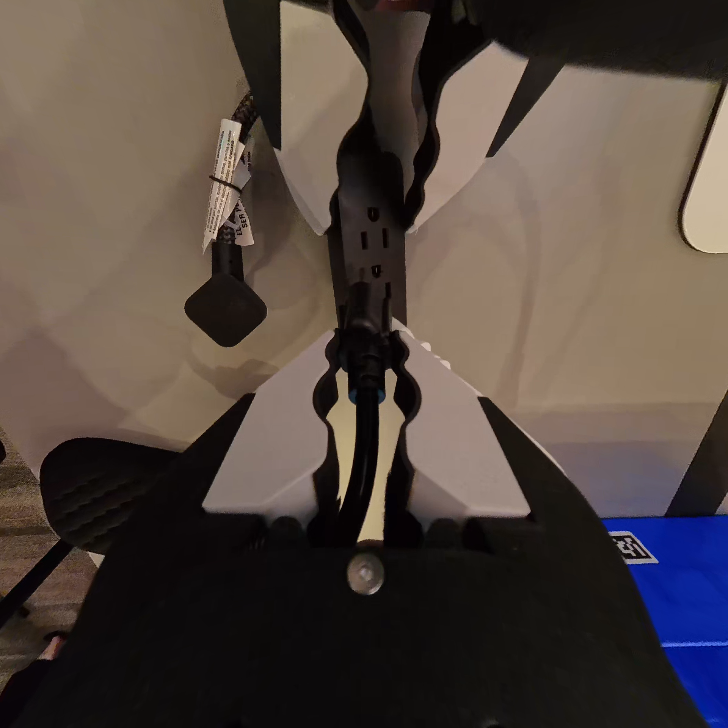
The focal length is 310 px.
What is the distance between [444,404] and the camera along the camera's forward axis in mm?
90

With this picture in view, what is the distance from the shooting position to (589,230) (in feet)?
0.620

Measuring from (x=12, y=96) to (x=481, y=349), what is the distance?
1.000ft

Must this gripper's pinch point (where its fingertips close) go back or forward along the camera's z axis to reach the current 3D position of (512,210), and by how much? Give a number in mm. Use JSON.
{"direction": "forward", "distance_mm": 31}

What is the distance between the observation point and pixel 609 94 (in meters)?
0.161

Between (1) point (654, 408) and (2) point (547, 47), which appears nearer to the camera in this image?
(2) point (547, 47)

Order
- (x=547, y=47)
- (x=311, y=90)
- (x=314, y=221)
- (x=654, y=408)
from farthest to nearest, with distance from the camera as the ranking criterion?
(x=654, y=408) → (x=314, y=221) → (x=311, y=90) → (x=547, y=47)

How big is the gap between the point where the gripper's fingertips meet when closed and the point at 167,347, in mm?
156

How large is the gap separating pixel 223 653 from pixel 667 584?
13.33 inches

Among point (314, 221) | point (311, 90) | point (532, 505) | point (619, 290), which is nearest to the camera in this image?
point (532, 505)

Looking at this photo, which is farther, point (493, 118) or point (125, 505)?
point (125, 505)

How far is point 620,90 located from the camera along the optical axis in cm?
16.1

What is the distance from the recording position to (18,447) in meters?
0.254

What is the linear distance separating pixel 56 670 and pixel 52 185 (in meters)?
0.241

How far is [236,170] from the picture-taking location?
147 mm

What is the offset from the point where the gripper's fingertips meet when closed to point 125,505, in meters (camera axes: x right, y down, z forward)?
(-0.199, 0.133, 0.102)

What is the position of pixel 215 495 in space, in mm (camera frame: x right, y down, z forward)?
(-32, 28, 65)

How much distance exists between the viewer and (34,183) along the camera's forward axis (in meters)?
0.176

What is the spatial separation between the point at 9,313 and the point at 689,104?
42.9 centimetres

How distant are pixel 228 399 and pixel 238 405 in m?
0.164

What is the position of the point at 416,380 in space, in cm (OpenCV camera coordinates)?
(1.7, 0.6, 10.0)

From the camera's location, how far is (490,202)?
18.2 cm

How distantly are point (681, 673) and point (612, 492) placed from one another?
0.251 m

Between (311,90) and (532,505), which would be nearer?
(532,505)

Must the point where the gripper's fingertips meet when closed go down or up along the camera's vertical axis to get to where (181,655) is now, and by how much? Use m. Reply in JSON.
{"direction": "down", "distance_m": 0.054}

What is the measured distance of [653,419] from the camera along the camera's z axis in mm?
248

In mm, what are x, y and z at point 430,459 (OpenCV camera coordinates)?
(16, 23, 74)
